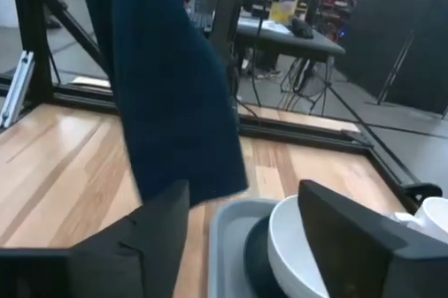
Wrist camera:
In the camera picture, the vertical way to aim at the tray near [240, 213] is down.
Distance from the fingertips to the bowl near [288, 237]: 27.6 cm.
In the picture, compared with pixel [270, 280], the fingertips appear higher.
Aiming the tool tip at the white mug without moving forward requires 28.3 cm right and 16.9 cm down.
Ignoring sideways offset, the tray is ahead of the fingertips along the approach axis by 25.8 cm.
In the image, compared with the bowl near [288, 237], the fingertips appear higher.
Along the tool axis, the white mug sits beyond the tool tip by 21.5 cm.
